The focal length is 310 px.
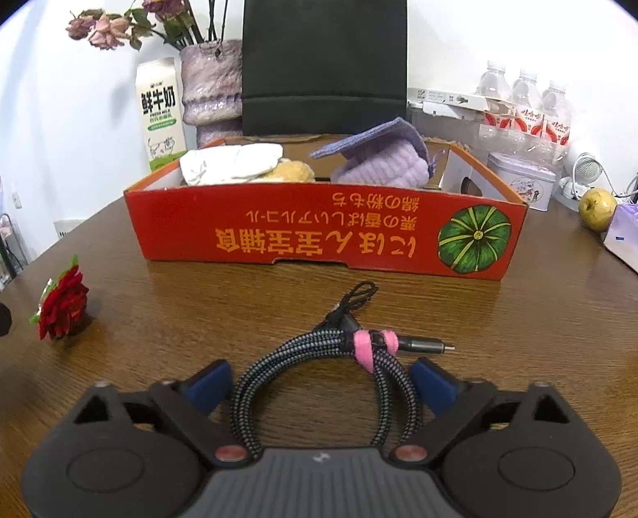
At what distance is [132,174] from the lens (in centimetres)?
70.0

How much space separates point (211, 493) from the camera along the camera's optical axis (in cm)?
3.9

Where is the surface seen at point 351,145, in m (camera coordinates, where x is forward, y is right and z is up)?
(0.263, 0.029, 0.103)

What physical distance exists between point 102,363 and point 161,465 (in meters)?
0.164

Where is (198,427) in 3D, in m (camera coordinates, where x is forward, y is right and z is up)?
(0.061, -0.029, -0.040)

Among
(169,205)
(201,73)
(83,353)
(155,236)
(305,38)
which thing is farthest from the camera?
(201,73)

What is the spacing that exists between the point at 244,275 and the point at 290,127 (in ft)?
1.003

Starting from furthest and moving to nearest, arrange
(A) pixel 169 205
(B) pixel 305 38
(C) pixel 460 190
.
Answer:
1. (B) pixel 305 38
2. (C) pixel 460 190
3. (A) pixel 169 205

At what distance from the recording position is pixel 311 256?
0.237 m

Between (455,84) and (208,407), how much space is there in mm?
578

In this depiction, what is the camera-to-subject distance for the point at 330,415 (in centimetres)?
13.5

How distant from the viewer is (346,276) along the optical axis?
23.4 cm

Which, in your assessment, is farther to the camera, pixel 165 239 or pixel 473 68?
pixel 473 68

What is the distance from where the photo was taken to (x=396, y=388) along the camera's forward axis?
0.448ft

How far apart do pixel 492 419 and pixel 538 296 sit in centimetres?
19.2

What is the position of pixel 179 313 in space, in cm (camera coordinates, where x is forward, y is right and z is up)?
(20.1, -10.0, -3.7)

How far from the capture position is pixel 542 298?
0.678ft

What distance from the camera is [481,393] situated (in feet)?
0.243

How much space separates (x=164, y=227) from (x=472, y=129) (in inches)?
16.55

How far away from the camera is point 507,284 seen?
0.733 ft

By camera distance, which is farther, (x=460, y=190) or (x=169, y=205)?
(x=460, y=190)

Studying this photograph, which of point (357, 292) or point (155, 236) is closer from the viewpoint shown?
point (357, 292)

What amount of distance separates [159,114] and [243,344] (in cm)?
45.8
